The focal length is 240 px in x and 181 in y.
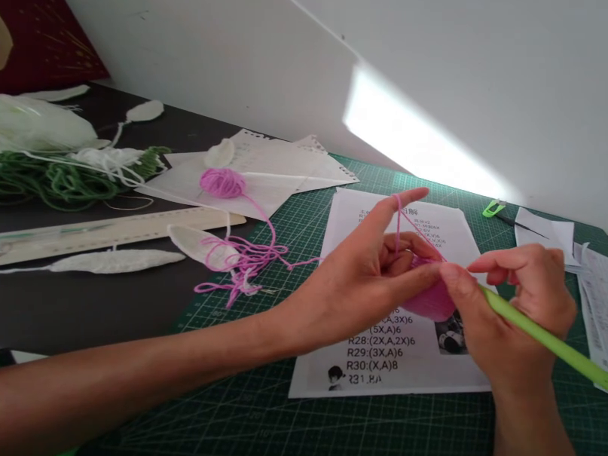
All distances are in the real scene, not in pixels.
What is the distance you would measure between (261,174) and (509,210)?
416mm

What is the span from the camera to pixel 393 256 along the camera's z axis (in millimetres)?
158

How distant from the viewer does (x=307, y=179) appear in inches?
13.85

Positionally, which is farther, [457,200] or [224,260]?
[457,200]

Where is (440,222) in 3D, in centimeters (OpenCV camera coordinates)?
(19.5, -1.0, 30.8)

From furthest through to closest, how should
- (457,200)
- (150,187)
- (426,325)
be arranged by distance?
1. (457,200)
2. (150,187)
3. (426,325)

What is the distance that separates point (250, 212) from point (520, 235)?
1.272 feet

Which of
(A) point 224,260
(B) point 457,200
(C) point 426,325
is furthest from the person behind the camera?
(B) point 457,200

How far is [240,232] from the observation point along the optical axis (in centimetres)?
28.2

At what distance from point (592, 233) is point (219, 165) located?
652 millimetres

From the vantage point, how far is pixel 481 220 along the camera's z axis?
0.319 m

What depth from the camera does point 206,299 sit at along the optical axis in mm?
228

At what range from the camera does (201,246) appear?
26.3 cm

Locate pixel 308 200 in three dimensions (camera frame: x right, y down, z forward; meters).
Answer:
(0.007, -0.047, 0.324)

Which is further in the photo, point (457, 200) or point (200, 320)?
point (457, 200)

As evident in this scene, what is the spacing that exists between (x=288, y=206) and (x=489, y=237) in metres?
0.293

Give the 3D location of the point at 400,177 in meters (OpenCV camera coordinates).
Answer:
(0.161, -0.115, 0.382)

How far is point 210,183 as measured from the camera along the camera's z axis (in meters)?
0.290

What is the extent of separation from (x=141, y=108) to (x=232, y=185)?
0.243m

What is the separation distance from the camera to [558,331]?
90mm

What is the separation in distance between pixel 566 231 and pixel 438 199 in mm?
233

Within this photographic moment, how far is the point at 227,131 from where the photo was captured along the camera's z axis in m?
0.408

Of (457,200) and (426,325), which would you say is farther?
(457,200)
